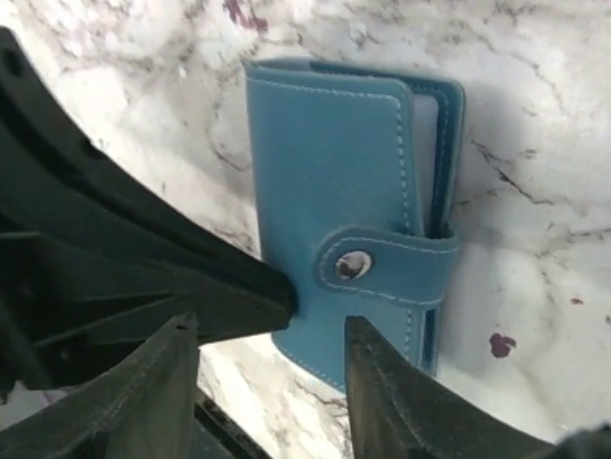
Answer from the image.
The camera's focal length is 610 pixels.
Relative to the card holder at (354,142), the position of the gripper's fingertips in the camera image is lower.
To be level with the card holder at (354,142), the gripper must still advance 4.4 cm.
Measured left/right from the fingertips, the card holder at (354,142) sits 2.2 cm right.
